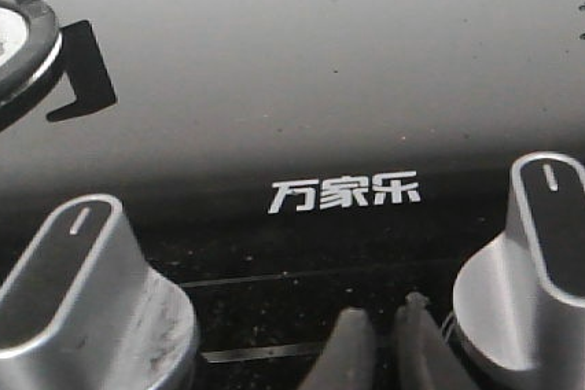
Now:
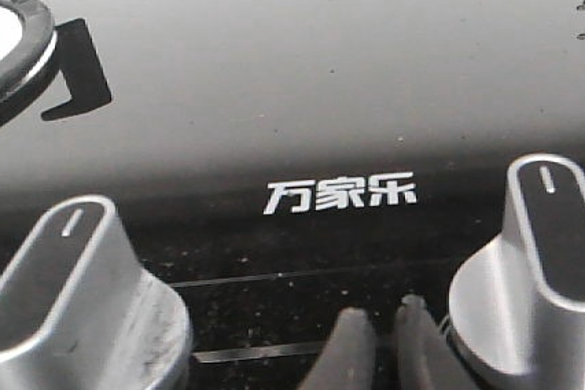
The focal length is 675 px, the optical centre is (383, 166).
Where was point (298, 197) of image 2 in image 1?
[302, 196]
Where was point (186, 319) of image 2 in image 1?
[192, 316]
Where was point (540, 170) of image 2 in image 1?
[543, 168]
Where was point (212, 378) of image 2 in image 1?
[218, 375]
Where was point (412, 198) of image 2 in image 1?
[416, 197]
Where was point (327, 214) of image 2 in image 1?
[331, 213]
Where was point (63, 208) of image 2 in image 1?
[71, 206]
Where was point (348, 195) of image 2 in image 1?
[352, 194]
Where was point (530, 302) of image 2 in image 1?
[534, 299]
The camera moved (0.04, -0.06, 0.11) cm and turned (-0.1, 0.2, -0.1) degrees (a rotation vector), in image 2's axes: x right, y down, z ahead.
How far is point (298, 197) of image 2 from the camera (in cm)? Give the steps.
Match in image 1: (302, 196)
Lens distortion: small
With the camera's turn undone = (302, 196) rotated by (0.1, -0.2, 0.1) degrees = (300, 195)
Disparity in x = 300 - 298 = 2 px, too small to triangulate
Depth ≈ 21.0 cm
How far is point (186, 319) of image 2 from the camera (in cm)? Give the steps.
Match in image 1: (192, 316)
Lens distortion: small
With the camera's turn undone = (192, 316) rotated by (0.1, -0.2, 0.1) degrees = (189, 315)
Disparity in y = 315 - 319 = -4 px, too small to triangulate
Depth ≈ 14.5 cm
